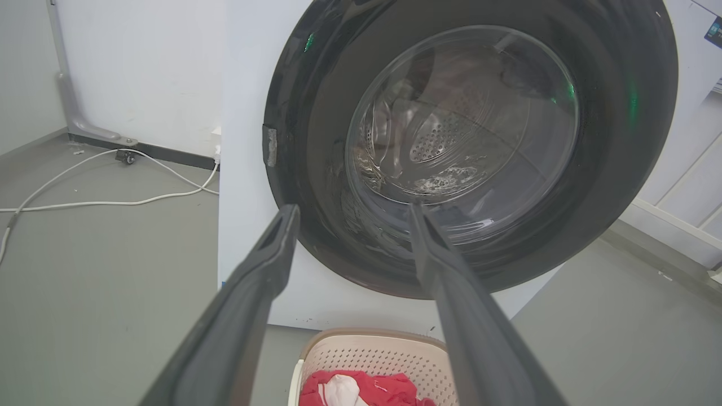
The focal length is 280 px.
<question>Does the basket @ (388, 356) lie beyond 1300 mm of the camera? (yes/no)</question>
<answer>no</answer>
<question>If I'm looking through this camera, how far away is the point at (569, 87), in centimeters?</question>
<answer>about 31.7 cm</answer>
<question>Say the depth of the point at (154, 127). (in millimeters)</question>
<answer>about 982 mm</answer>
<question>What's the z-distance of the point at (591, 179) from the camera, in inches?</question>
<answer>about 14.3 in</answer>
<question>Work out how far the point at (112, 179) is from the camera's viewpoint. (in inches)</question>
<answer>about 35.2 in</answer>
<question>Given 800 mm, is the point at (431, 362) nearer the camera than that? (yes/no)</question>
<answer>yes</answer>
